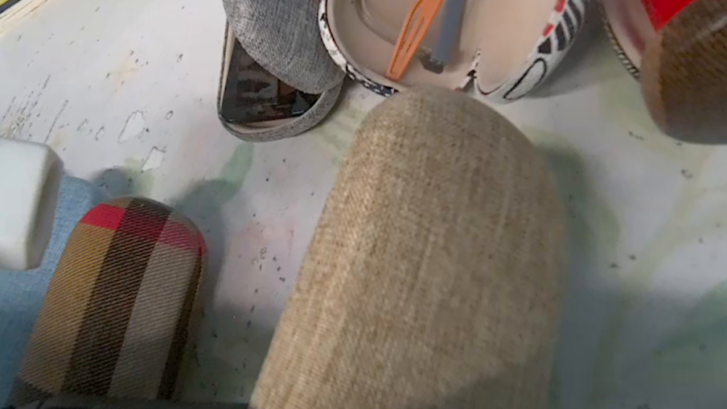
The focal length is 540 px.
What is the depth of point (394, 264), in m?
0.10
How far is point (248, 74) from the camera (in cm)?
23.4
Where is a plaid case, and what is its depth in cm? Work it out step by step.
Pixel: (108, 338)
Opposite edges: (47, 291), (184, 333)
Apparent size = √((184 - 47)² + (333 - 291)²) = 143 px
Actual size ≈ 5.9 cm
Depth = focal length × actual size / apparent size = 540 × 5.9 / 143 = 22.3 cm
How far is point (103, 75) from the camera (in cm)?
36.7
